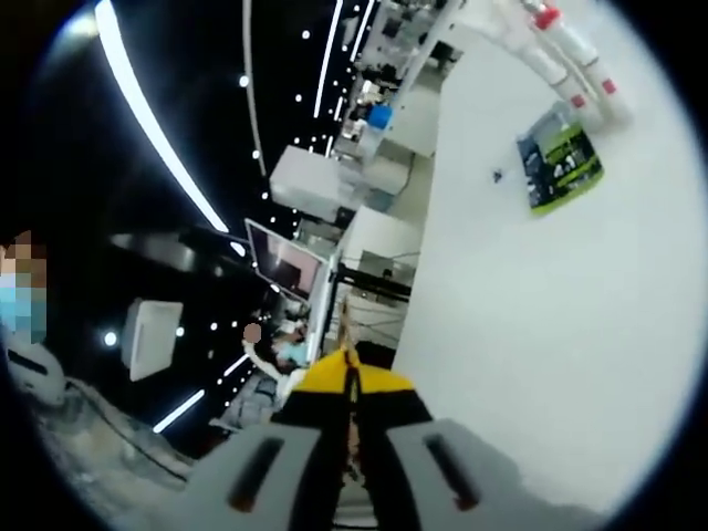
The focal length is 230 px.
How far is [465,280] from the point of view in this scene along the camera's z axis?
0.327m

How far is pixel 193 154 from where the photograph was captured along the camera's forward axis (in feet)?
7.013

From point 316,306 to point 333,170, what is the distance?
14.357ft

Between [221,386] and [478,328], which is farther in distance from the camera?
[221,386]

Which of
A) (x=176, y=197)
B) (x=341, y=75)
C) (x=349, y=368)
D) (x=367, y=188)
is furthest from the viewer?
(x=341, y=75)

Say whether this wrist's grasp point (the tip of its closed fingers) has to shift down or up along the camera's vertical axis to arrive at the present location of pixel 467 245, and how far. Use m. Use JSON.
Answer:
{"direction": "up", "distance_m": 0.087}

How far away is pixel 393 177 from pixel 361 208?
1768 mm

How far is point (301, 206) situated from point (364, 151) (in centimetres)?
221.1

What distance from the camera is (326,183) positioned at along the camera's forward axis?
4.363 m

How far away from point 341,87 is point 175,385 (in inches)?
298.13

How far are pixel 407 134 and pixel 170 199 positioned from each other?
2.957m

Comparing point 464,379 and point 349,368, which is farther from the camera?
point 464,379

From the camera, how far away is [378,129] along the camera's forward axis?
8.861 ft

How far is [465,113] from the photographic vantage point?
468 millimetres

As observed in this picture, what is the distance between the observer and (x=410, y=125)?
2301 mm

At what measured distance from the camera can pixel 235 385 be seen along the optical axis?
531.7 cm

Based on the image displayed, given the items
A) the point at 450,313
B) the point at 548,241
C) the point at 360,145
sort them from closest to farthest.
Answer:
the point at 548,241 → the point at 450,313 → the point at 360,145

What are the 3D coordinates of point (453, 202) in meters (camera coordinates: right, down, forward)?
(0.206, -0.127, 0.441)

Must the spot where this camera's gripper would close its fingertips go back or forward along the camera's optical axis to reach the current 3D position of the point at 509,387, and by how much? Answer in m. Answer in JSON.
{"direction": "forward", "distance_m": 0.045}

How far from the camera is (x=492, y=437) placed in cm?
15.6

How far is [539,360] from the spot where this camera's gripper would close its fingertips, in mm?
170

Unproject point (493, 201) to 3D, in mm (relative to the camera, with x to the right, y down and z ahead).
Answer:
(216, -96, 302)

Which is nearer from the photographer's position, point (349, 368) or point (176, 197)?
point (349, 368)

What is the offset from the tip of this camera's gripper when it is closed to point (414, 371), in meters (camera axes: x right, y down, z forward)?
(0.095, 0.134, 0.242)

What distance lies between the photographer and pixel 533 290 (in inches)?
7.51

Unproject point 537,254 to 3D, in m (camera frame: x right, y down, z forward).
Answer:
(0.203, -0.010, 0.198)

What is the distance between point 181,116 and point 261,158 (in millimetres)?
2201
